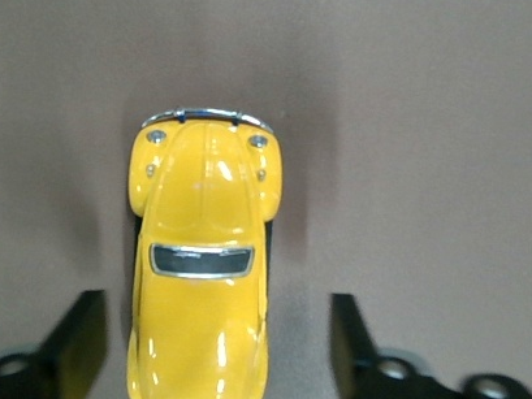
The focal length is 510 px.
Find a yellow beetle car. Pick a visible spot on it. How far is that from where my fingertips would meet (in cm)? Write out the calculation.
Where the fingertips would meet: at (222, 313), depth ≈ 16.4 cm
Yellow beetle car: at (202, 272), depth ≈ 13.9 cm
Ahead = object depth − fingertip depth = 13.9 − 16.4 = -2.5 cm
Right of the fingertips ≈ -0.4 cm
Down from the fingertips ≈ -2.1 cm
Total distance = √(ahead² + right² + down²) = √((-2.5)² + (-0.4)² + (-2.1)²) = 3.3 cm
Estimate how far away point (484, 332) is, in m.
0.184
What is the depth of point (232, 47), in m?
0.162
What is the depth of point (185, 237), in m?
0.141
